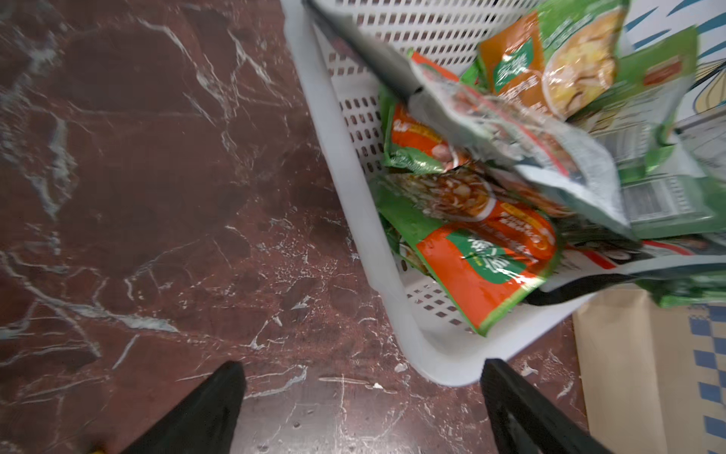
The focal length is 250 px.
the basket located at [442, 27] depth along approach from fingertips ... 23.9 cm
delta to the packet located at [548, 60] (gripper frame) ... right 19.5 cm, up 11.3 cm, forward 24.9 cm
Gripper-view vertical move to the basket located at [442, 27] ... up
fingertip-to-basket located at [442, 27] lateral offset ... right 7.8 cm
